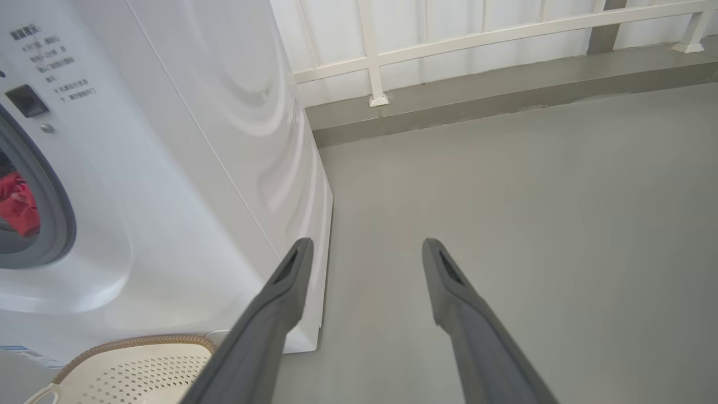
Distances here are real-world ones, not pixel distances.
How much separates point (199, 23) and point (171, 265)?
0.26m

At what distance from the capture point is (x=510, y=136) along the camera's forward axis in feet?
2.92

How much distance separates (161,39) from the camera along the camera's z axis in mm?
218

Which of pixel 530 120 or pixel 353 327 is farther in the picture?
pixel 530 120

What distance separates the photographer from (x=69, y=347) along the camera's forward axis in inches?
18.33

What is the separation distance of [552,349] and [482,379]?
1.595 ft

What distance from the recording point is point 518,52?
1091 mm

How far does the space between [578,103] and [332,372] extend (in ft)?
3.85

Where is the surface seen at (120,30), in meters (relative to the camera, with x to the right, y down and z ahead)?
(-0.166, -0.136, 0.181)

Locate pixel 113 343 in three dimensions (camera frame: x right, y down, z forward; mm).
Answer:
(-391, 186, 423)

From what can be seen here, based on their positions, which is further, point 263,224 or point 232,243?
point 263,224

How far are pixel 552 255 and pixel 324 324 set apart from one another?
47.7cm

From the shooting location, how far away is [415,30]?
1.01 metres

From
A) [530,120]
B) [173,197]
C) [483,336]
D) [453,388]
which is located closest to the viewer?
[483,336]

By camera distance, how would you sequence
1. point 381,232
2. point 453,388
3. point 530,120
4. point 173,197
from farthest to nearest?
point 530,120 → point 381,232 → point 453,388 → point 173,197

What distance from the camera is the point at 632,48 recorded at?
102.1cm

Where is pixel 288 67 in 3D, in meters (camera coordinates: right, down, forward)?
(-0.150, -0.337, 0.576)

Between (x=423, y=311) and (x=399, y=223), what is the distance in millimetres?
254

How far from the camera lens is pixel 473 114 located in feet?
3.32

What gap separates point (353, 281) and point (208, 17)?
49.4 cm

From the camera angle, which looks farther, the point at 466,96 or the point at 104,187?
the point at 466,96

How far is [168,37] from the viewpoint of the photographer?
22.6 cm

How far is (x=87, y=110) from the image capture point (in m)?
0.19
